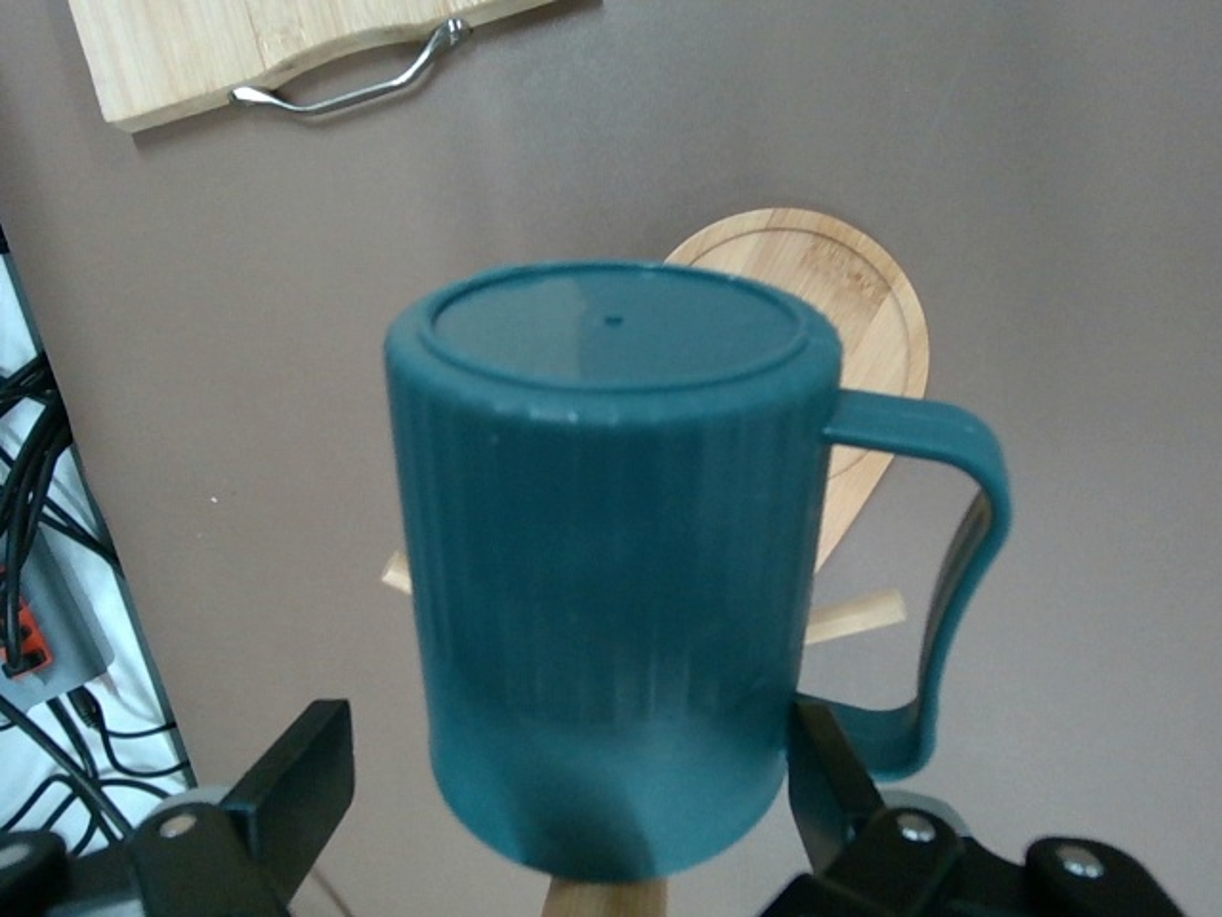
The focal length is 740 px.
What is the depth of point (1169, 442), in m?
0.34
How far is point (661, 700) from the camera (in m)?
0.12
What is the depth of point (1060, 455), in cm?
34.3
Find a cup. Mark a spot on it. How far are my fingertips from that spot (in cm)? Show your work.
Where the fingertips would meet: pixel (570, 746), depth ≈ 16.4 cm
Cup: pixel (617, 428), depth ≈ 9.7 cm
Ahead = object depth − fingertip depth = 9.7 − 16.4 = -6.7 cm
Right of the fingertips ≈ 1.0 cm
Down from the fingertips ≈ -6.7 cm
Straight-line distance = √(ahead² + right² + down²) = √((-6.7)² + 1.0² + (-6.7)²) = 9.5 cm
